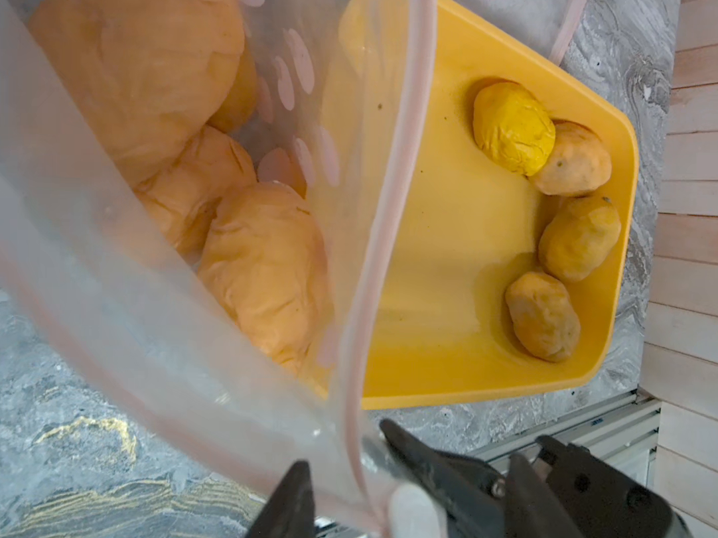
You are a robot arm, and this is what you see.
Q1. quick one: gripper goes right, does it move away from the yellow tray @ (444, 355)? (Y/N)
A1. N.

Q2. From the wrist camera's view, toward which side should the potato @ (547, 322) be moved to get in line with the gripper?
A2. Left.

